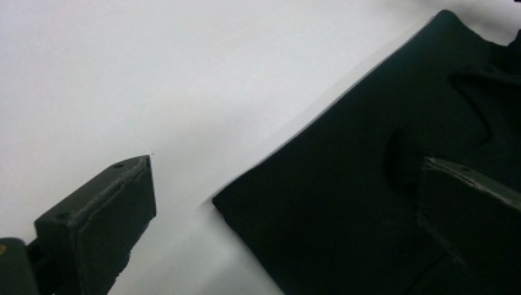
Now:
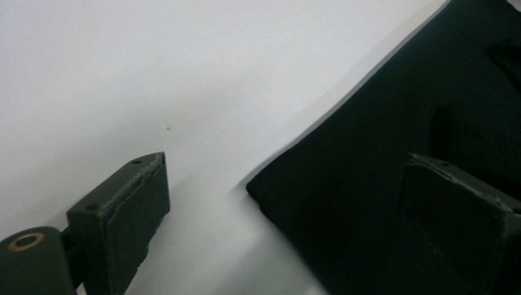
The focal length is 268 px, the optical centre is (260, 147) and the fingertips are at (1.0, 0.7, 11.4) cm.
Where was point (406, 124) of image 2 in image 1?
[361, 147]
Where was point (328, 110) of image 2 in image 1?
[292, 136]
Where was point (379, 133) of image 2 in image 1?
[335, 155]
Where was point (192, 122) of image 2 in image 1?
[172, 148]
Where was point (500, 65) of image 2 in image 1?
[460, 91]
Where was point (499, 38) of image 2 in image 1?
[461, 66]
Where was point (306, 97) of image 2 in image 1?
[273, 125]
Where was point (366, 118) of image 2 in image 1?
[324, 142]
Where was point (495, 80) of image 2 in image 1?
[454, 104]
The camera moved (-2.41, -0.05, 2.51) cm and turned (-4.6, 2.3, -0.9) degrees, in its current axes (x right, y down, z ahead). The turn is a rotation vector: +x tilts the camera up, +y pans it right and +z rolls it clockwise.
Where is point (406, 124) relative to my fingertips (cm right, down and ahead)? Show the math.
Same point in image 1: (361, 147)
Lens distortion: small
Without the rotation = (361, 147) rotated by (4.6, -2.3, 0.9) degrees = (349, 127)
Parallax in x = 349 - 406 = -57 px
Pixels from centre = 349 - 260 = 89 px
Depth = (focal length * move right - pixels from centre * move ahead) / parallax = (268 * (-2.41) - 89 * 2.51) / (-57) = (-645.88 - 223.39) / (-57) = -869.27 / (-57) = 15.3 cm
Right of the camera = (x - centre x) * depth / focal length = (406 - 260) * 15.3 / 268 = 8.3 cm
Down from the camera = (y - centre y) * depth / focal length = (124 - 147) * 15.3 / 268 = -1.3 cm
Offset = (right, down, depth) - fingertips = (8.3, -1.3, 15.3) - (1.0, 0.7, 11.4) = (7.3, -2.0, 3.9) cm
Between the fingers? no
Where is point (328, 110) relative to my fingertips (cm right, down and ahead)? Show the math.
Same point in image 1: (292, 136)
Lens distortion: small
Without the rotation = (292, 136) rotated by (4.6, -2.3, 0.9) degrees = (282, 115)
Parallax in x = 282 - 328 = -46 px
Pixels from centre = 282 - 260 = 22 px
Depth = (focal length * move right - pixels from centre * move ahead) / parallax = (268 * (-2.41) - 22 * 2.51) / (-46) = (-645.88 - 55.22) / (-46) = -701.1 / (-46) = 15.2 cm
Right of the camera = (x - centre x) * depth / focal length = (328 - 260) * 15.2 / 268 = 3.9 cm
Down from the camera = (y - centre y) * depth / focal length = (110 - 147) * 15.2 / 268 = -2.1 cm
Offset = (right, down, depth) - fingertips = (3.9, -2.1, 15.2) - (1.0, 0.7, 11.4) = (2.9, -2.8, 3.8) cm
Between the fingers? no
